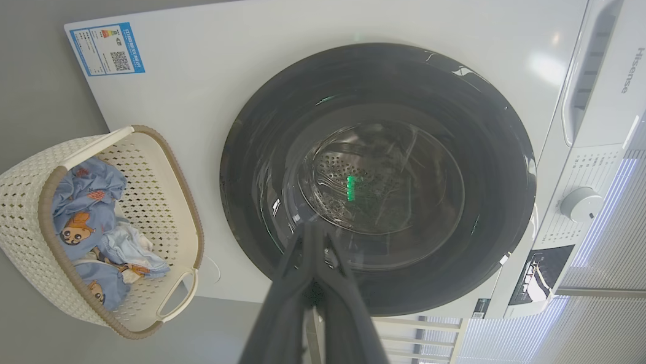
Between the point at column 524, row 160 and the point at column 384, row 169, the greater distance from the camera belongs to the point at column 384, row 169.
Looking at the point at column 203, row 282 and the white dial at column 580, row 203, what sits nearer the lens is the white dial at column 580, row 203.
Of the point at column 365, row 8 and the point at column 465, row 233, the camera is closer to the point at column 365, row 8.
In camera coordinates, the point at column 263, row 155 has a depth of 17.7 inches.
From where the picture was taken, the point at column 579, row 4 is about 12.6 inches away.
